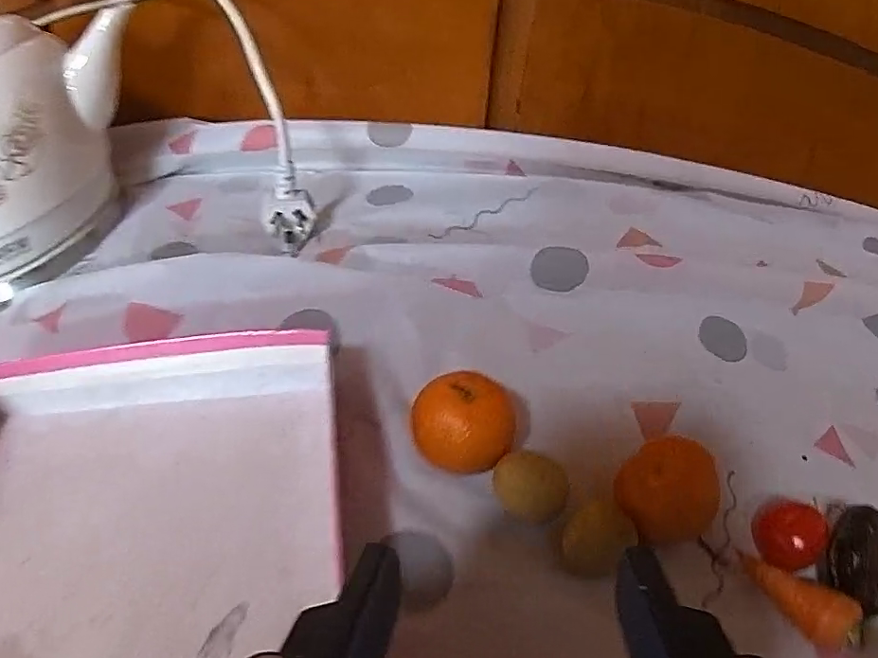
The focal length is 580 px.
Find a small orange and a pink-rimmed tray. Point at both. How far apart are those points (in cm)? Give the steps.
Small orange: at (464, 412), depth ≈ 20.3 cm
Pink-rimmed tray: at (128, 519), depth ≈ 18.1 cm
Gap across the image ≈ 13.2 cm
Depth gap = 20.3 − 18.1 = 2.2 cm
Total distance = √(gap across the image² + depth gap²) = √(13.2² + 2.2²) = 13.4 cm
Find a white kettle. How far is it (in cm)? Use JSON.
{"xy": [44, 177], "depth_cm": 24.2}
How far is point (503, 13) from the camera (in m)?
0.34
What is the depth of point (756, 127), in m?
0.40
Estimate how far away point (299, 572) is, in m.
0.18
